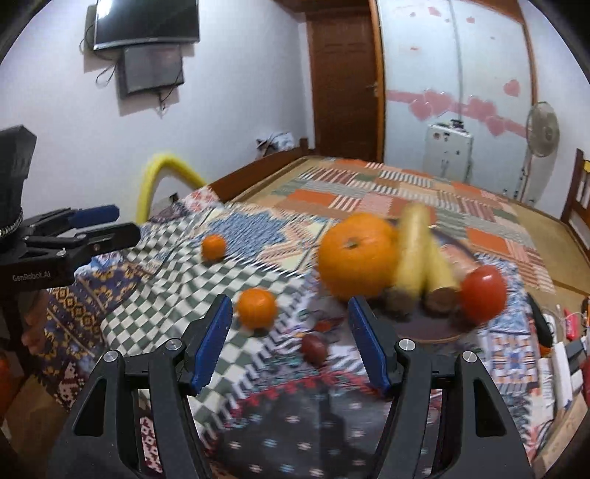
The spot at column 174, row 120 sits 1114 mm from the camera.
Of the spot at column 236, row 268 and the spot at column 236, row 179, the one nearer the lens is the spot at column 236, row 268.
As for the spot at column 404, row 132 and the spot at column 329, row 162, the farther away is the spot at column 404, row 132.
